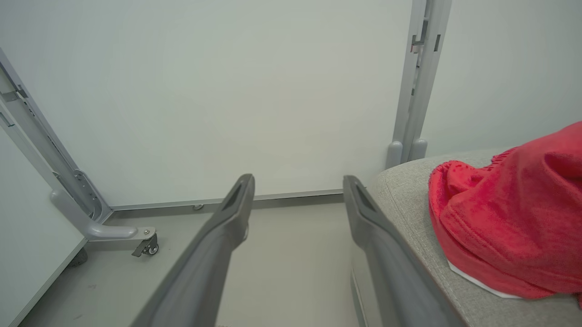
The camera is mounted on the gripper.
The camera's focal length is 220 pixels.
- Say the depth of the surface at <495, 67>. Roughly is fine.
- 20 inches
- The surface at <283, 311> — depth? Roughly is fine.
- 20 inches
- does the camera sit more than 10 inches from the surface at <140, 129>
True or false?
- true
